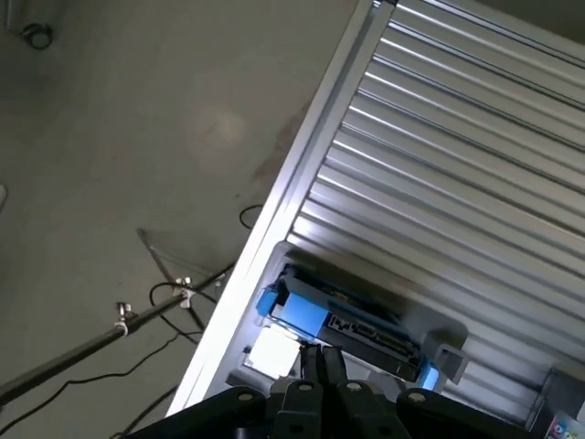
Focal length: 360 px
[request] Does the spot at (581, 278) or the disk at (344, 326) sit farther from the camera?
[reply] the spot at (581, 278)
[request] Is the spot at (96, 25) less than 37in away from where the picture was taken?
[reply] nope
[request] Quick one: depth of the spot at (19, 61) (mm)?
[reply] Estimated at 1310mm.
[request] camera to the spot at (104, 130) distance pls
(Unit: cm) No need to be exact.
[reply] Depth: 128cm.
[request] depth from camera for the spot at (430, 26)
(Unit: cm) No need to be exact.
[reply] About 38cm from the camera.
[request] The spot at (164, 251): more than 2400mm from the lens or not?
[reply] nope
